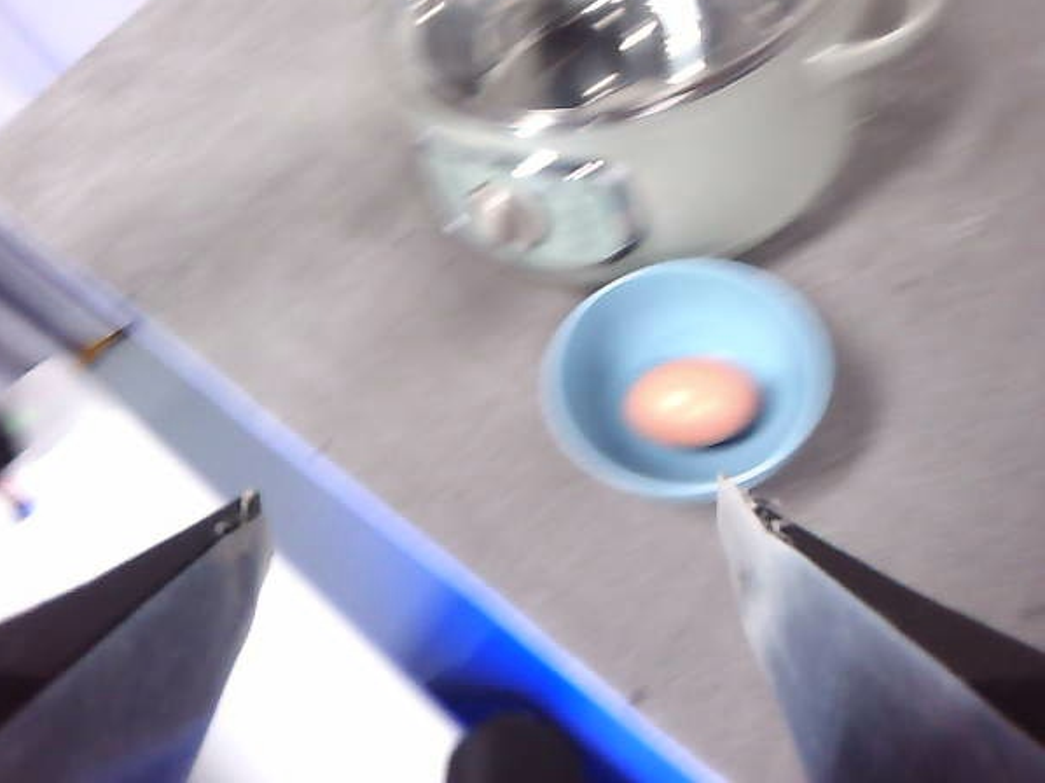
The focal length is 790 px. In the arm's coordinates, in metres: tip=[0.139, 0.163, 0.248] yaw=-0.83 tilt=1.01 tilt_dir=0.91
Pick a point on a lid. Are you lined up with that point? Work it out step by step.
Lid: at (581, 32)
Going straight down, the gripper lands at: (643, 754)
Gap right in the picture ≈ 0.008 m (measured parallel to the ground, though from here the point appears left of the landing spot)
Gap up in the picture ≈ 0.383 m
Picture right, in the arm's axes = (cos(yaw), sin(yaw)) = (cos(-0.83), sin(-0.83)) = (0.675, -0.738)
Picture up, in the arm's axes = (-sin(yaw), cos(yaw)) = (0.738, 0.675)
Move = gap right × picture right + gap up × picture up = 0.008 × (0.675, -0.738) + 0.383 × (0.738, 0.675) = (0.288, 0.253) m
Target = tip + move = (0.139, 0.163) + (0.288, 0.253) = (0.427, 0.416) m
Distance to move = √(0.288² + 0.253²) = 0.383 m
Lined up (within 0.02 m)? 0.383 ≥ 0.02, so no
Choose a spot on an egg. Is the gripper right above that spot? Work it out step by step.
Egg: at (692, 402)
Going straight down, the gripper lands at: (643, 754)
Gap right in the picture ≈ 0.041 m
Gap up in the picture ≈ 0.138 m
Picture right, in the arm's axes = (cos(yaw), sin(yaw)) = (cos(-0.83), sin(-0.83)) = (0.675, -0.738)
Picture up, in the arm's axes = (-sin(yaw), cos(yaw)) = (0.738, 0.675)
Move = gap right × picture right + gap up × picture up = 0.041 × (0.675, -0.738) + 0.138 × (0.738, 0.675) = (0.130, 0.063) m
Target = tip + move = (0.139, 0.163) + (0.130, 0.063) = (0.269, 0.226) m
Distance to move = √(0.130² + 0.063²) = 0.144 m
Lined up (within 0.02 m)? 0.144 ≥ 0.02, so no
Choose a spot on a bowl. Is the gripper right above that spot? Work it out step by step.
Bowl: at (733, 311)
Going straight down, the gripper lands at: (643, 754)
Gap right in the picture ≈ 0.066 m
Gap up in the picture ≈ 0.185 m
Picture right, in the arm's axes = (cos(yaw), sin(yaw)) = (cos(-0.83), sin(-0.83)) = (0.675, -0.738)
Picture up, in the arm's axes = (-sin(yaw), cos(yaw)) = (0.738, 0.675)
Move = gap right × picture right + gap up × picture up = 0.066 × (0.675, -0.738) + 0.185 × (0.738, 0.675) = (0.181, 0.076) m
Target = tip + move = (0.139, 0.163) + (0.181, 0.076) = (0.320, 0.239) m
Distance to move = √(0.181² + 0.076²) = 0.196 m
Lined up (within 0.02 m)? 0.196 ≥ 0.02, so no
